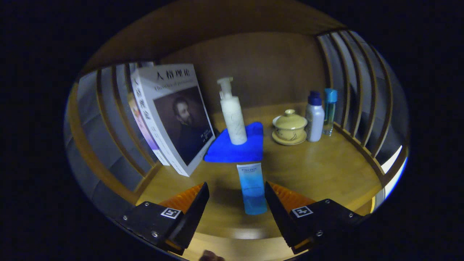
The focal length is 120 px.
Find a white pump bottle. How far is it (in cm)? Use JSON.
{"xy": [229, 100], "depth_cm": 23.9}
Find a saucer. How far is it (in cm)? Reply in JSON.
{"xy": [285, 142], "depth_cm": 25.9}
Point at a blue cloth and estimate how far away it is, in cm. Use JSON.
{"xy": [224, 152], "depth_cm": 26.5}
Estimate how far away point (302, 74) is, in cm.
26.2
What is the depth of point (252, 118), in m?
0.368
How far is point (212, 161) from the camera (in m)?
0.266
